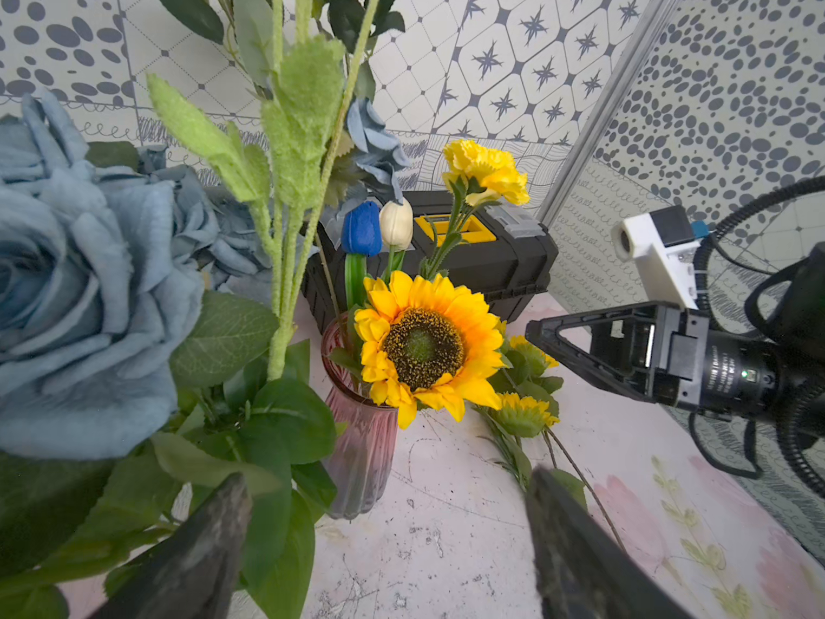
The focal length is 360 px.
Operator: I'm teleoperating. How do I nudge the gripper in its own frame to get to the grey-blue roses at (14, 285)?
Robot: 9.9 centimeters to the left, 4.4 centimeters up, 2.4 centimeters forward
